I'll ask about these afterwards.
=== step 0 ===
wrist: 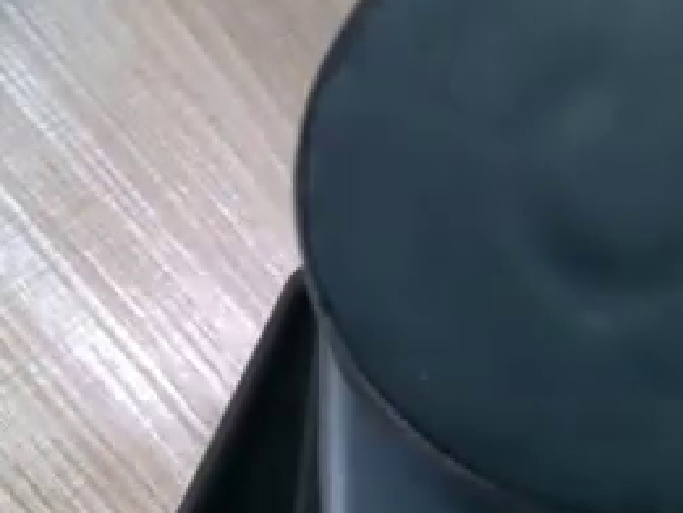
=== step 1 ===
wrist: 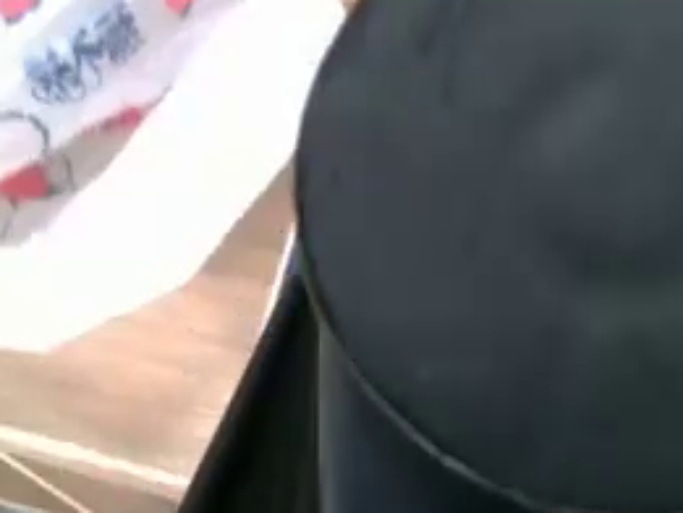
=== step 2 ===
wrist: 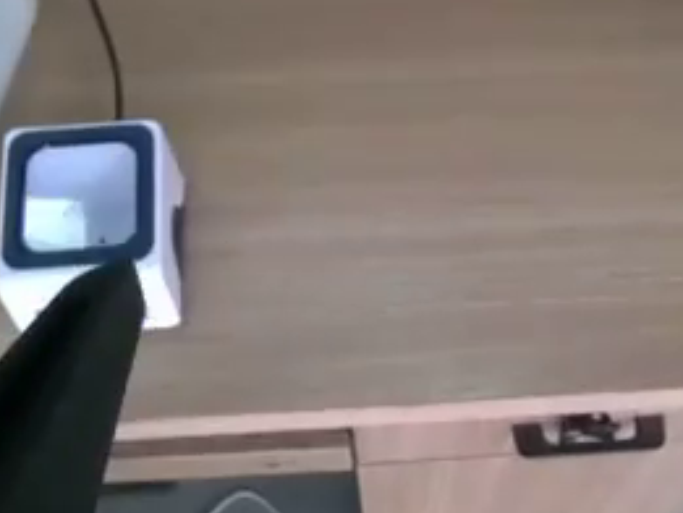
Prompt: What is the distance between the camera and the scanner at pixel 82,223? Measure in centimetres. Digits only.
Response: 50.2

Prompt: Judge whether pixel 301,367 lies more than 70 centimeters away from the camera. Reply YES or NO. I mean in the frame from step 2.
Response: NO

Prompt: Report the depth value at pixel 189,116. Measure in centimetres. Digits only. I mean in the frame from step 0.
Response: 24.0

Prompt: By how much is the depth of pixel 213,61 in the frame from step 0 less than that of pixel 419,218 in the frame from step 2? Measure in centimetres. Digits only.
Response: 32.1

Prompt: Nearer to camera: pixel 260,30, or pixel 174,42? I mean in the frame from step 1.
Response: pixel 260,30

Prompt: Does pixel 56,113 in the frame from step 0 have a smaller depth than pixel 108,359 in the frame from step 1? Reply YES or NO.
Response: YES

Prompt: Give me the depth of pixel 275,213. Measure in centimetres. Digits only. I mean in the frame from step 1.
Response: 61.1

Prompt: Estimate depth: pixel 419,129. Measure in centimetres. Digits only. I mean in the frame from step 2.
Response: 60.8

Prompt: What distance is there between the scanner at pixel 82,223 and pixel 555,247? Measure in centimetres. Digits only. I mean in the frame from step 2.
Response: 29.2

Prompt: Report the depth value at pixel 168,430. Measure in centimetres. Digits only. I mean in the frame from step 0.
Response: 21.1

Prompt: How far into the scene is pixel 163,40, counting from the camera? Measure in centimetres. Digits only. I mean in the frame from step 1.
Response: 62.4

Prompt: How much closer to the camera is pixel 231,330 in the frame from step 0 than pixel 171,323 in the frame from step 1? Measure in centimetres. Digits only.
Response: 35.0

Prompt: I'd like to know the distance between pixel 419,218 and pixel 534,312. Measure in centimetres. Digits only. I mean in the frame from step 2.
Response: 10.0

